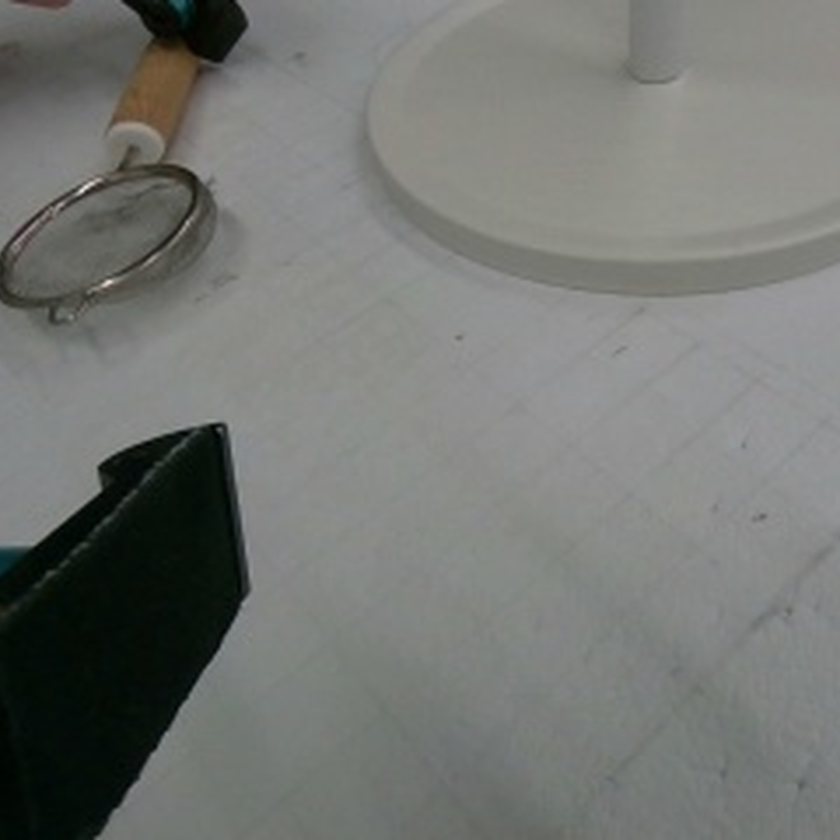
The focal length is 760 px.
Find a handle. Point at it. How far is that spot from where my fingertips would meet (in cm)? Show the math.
Where the fingertips would meet: pixel (577, 463), depth: about 11.2 cm
Handle: pixel (155, 96), depth: about 29.1 cm
Ahead = object depth - fingertip depth = 29.1 - 11.2 = 17.9 cm
Right of the fingertips: about -14.8 cm
Down from the fingertips: about -13.1 cm
Straight-line distance = sqrt(ahead^2 + right^2 + down^2) = sqrt(17.9^2 + (-14.8)^2 + (-13.1)^2) = 26.7 cm
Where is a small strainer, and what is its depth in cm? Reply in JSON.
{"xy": [117, 236], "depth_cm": 26.1}
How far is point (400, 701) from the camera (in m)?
0.152
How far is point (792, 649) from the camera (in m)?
0.150
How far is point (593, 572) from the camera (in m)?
0.165
